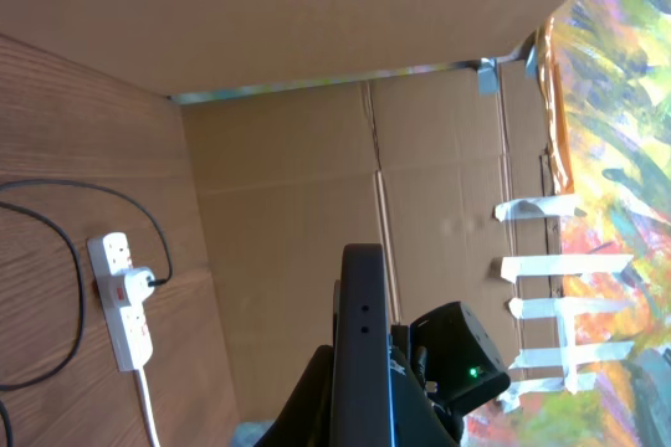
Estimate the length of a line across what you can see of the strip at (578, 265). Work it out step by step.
Real span ≈ 32.1 cm
Endpoints: (501, 270), (627, 262)
Span in pixels = √((627 - 501)² + (270 - 262)²) = 126 px
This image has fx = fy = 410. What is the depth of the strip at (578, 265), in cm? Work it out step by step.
Depth = focal length · real span / span in pixels = 410 · 32.1 / 126 = 104.5 cm
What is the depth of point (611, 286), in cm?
100.3
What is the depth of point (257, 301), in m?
0.99
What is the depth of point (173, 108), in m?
0.90
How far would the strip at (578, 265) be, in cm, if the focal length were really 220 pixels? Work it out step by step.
Depth = focal length · real span / span in pixels = 220 · 32.1 / 126 = 56.0 cm
